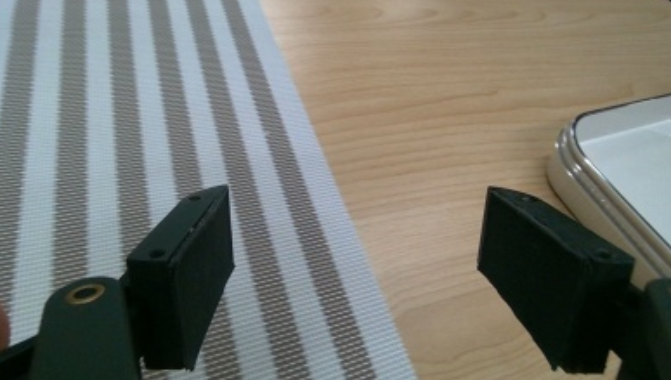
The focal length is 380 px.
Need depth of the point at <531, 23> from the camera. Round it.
It's 33 cm away.
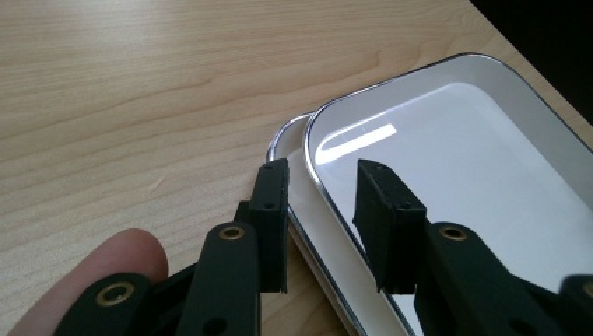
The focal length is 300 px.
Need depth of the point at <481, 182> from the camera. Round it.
It's 17 cm away.
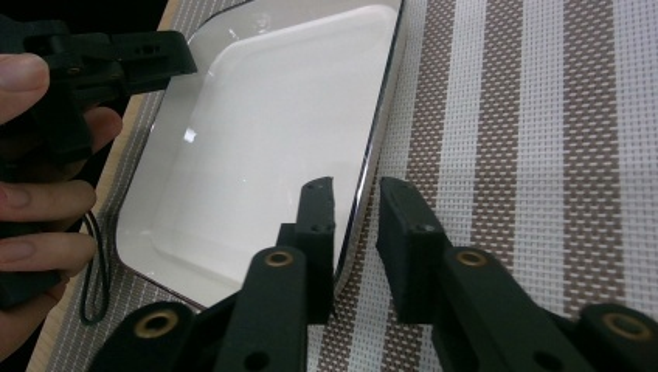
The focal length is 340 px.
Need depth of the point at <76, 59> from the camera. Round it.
It's 14 cm away.
